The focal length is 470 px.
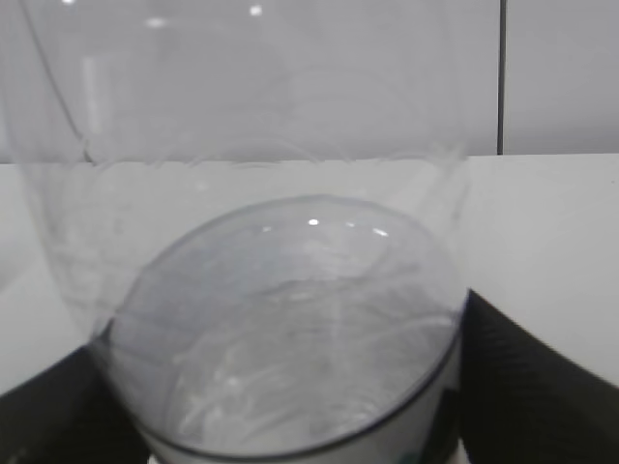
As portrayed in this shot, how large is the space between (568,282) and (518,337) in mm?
170

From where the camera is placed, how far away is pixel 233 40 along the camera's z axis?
383 millimetres

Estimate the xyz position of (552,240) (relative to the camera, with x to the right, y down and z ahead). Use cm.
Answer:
(13.2, 1.4, 26.2)

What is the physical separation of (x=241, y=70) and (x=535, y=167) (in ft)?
0.784

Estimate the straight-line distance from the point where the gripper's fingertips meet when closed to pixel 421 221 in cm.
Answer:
19.4

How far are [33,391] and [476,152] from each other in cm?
35.0

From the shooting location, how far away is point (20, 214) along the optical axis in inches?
17.20

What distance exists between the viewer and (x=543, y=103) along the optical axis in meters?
0.338

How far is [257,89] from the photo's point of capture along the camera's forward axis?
40.0cm

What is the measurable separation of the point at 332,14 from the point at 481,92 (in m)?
0.122

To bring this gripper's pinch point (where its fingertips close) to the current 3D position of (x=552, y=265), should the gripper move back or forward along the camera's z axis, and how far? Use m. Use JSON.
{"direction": "forward", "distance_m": 0.126}

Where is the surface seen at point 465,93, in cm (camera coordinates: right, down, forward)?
(11.3, -8.9, 34.9)

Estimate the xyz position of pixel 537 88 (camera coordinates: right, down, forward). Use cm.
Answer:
(15.7, -8.8, 33.3)

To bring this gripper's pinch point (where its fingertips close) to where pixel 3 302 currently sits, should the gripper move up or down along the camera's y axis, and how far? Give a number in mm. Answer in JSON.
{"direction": "down", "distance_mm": 34}

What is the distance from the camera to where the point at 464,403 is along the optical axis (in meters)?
0.104

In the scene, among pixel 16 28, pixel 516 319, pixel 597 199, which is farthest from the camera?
pixel 16 28

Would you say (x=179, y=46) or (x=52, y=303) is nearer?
(x=52, y=303)

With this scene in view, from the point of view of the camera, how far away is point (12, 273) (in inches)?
13.97

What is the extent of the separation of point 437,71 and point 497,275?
0.168 metres

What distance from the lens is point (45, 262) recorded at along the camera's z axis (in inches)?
14.07

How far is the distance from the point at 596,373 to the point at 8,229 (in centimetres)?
44.3

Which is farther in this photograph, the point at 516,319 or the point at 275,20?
the point at 275,20

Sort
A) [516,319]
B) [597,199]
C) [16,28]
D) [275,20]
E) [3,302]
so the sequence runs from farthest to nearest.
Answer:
[16,28], [275,20], [3,302], [597,199], [516,319]

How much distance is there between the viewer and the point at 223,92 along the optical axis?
0.411 meters

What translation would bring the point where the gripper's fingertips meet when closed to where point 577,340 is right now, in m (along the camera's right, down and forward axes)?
(0.117, 0.029, 0.087)

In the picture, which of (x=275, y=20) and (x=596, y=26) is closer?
(x=596, y=26)

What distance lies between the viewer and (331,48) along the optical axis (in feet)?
1.189
